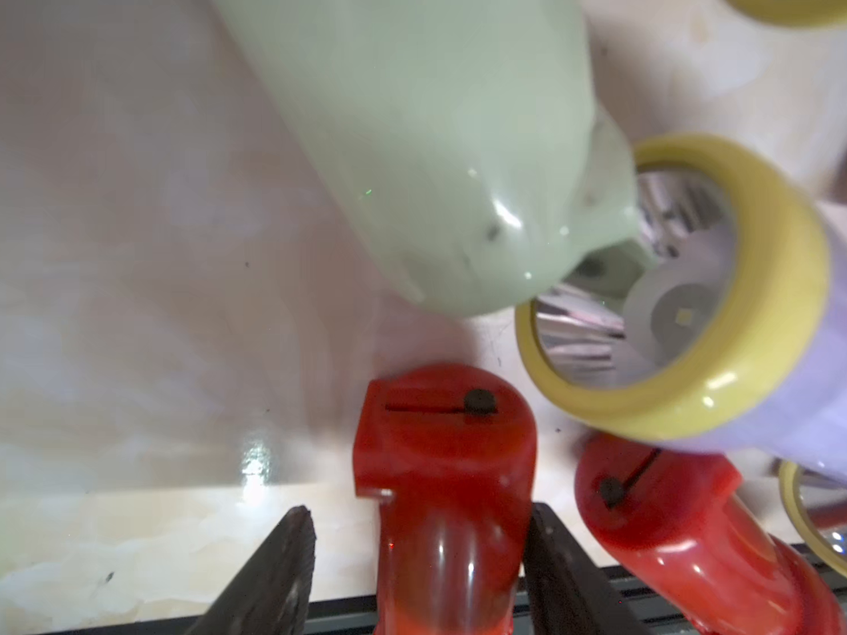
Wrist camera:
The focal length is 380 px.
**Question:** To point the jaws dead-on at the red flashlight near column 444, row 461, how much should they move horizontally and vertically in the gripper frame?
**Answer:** right 0.2 inches and up 1.4 inches

